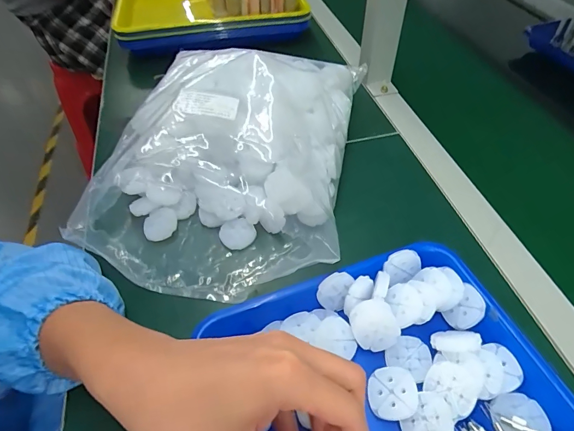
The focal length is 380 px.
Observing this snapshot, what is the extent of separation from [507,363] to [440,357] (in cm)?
4.9

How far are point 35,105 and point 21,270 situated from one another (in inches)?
49.71

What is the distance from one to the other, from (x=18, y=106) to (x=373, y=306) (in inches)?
58.92

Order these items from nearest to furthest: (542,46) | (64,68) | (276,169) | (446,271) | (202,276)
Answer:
(446,271), (202,276), (276,169), (542,46), (64,68)

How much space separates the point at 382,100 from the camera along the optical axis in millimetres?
559

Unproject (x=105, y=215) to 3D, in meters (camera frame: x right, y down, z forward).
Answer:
(-0.190, 0.000, 0.394)

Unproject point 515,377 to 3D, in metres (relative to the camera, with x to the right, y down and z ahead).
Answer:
(0.169, 0.120, 0.278)

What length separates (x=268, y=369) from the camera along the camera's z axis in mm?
191

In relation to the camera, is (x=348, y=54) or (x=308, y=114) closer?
(x=308, y=114)

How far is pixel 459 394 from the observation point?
26.7cm

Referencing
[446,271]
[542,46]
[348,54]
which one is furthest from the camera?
[348,54]

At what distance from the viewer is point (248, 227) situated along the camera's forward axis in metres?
0.39

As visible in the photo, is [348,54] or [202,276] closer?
[202,276]

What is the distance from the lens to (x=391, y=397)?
0.885ft

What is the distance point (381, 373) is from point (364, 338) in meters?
0.03

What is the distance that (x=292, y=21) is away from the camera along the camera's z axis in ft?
2.21

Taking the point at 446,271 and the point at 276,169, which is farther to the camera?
the point at 276,169

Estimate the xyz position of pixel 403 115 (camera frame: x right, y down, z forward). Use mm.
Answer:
(167, -144, 539)

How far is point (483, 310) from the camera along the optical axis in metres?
0.30

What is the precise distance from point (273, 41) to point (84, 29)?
785 millimetres

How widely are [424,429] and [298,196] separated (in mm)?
226

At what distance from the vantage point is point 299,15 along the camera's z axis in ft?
2.21

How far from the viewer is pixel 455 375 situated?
27.3cm
